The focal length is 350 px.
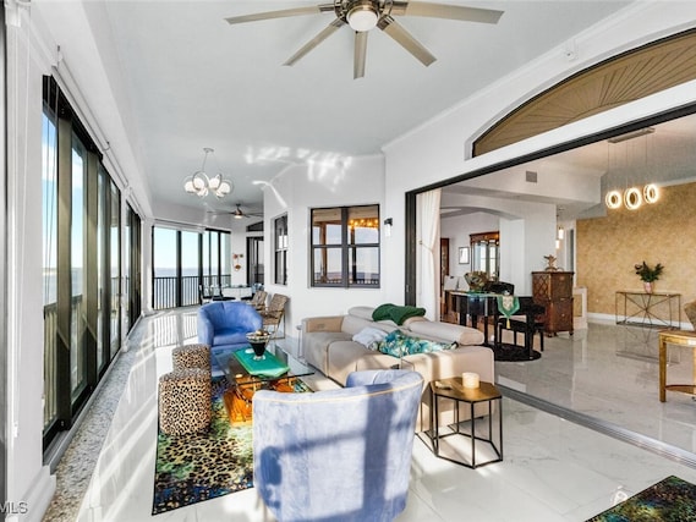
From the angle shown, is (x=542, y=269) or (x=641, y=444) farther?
(x=542, y=269)

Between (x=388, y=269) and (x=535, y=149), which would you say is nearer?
(x=535, y=149)

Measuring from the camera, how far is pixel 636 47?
269cm

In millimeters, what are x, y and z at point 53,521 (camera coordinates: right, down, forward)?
(-1620, 1429, 1844)

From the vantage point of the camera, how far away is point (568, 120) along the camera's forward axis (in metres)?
3.07

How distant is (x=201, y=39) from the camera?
2849mm

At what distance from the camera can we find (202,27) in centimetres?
270

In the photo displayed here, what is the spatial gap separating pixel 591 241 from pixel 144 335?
1090 centimetres

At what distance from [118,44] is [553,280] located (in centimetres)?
766

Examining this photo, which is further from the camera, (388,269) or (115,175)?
(388,269)

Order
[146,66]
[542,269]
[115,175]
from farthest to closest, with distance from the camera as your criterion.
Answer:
[542,269], [115,175], [146,66]

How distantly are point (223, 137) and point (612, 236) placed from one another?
30.8 feet

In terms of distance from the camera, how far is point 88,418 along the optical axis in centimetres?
304

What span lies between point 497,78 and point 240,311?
4277mm

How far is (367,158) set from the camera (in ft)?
20.2

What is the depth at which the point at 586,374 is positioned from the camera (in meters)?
4.57

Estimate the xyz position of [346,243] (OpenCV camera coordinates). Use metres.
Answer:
(-0.04, -0.32, 6.44)

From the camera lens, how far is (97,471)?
230 cm

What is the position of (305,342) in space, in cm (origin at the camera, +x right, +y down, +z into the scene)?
(-60, 113, 478)

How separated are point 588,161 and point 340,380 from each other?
630 cm

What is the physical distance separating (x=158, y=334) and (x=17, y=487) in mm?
5641

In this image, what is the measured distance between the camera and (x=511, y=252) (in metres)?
7.55

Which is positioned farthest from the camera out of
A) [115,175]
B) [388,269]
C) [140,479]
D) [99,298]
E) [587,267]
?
[587,267]
